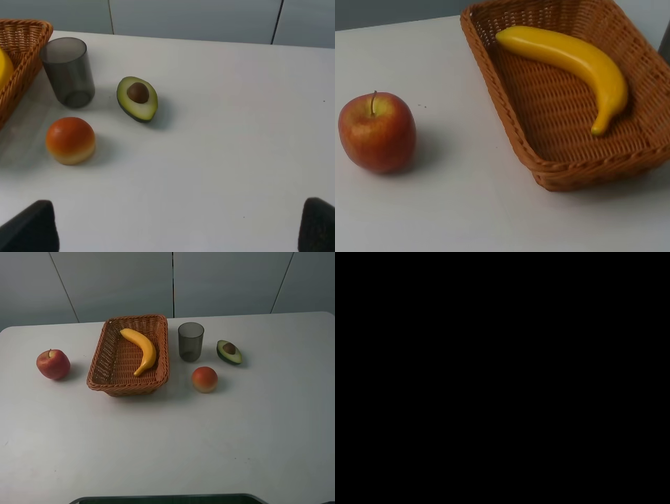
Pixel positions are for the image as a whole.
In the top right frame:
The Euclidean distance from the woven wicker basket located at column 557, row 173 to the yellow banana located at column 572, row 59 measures 7.7 in.
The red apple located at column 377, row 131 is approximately 2.9 in in width.
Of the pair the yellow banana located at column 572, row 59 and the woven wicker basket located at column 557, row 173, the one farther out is the yellow banana.
